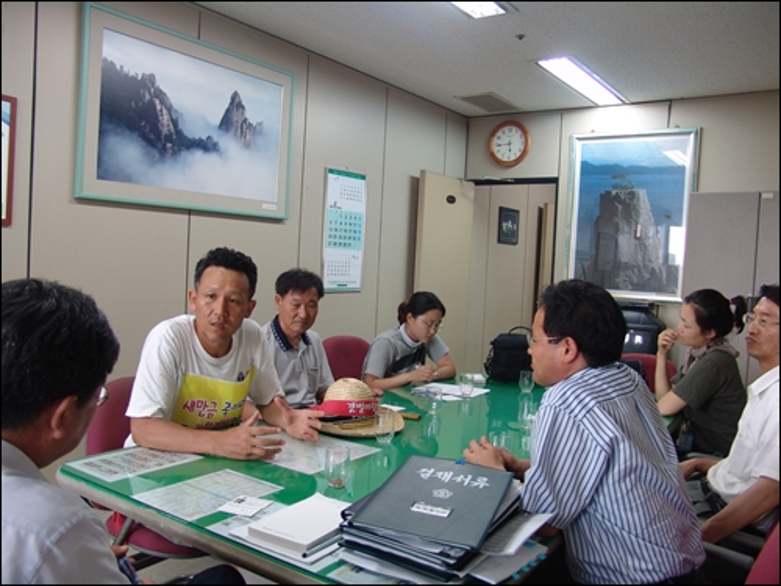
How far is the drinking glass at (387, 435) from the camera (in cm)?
206.2
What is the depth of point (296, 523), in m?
1.245
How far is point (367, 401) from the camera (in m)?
2.209
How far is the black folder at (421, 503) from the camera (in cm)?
124.0
